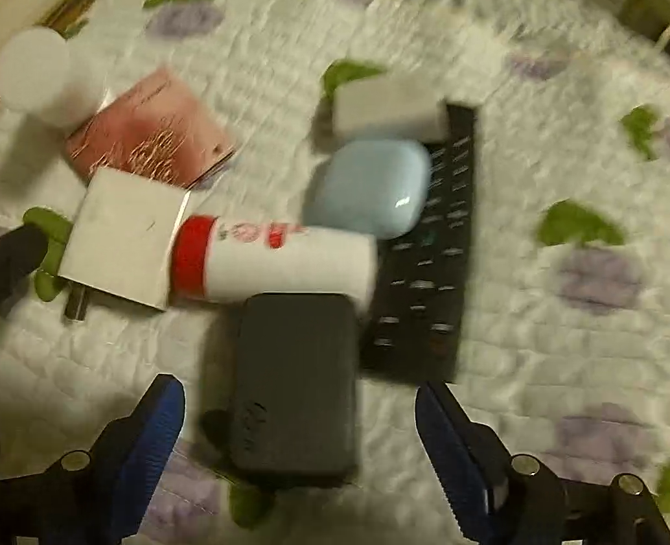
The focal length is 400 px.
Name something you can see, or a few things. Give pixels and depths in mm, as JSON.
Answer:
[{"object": "dark case", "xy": [295, 387], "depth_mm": 123}]

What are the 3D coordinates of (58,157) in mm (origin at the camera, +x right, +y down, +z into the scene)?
(-146, -63, 170)

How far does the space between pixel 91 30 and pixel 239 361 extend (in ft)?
0.815

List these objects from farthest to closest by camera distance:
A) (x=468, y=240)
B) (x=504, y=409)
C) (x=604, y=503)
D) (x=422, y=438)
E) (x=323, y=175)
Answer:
(x=323, y=175)
(x=468, y=240)
(x=504, y=409)
(x=422, y=438)
(x=604, y=503)

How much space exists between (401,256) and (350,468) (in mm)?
91

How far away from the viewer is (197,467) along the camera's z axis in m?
0.128

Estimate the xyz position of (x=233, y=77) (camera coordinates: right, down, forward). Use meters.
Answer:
(-0.054, -0.109, 0.199)

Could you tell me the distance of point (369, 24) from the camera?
221 mm

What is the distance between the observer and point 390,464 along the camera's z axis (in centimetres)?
13.6

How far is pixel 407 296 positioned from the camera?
0.163 meters

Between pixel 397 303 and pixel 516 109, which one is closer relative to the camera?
pixel 397 303

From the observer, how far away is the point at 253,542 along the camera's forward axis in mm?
115

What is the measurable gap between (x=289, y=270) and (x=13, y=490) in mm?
115

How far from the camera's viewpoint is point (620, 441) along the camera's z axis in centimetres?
11.2

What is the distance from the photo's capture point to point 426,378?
0.151 m

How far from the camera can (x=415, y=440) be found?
0.142m

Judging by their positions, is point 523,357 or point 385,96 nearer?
point 523,357

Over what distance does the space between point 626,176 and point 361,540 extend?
0.726 ft
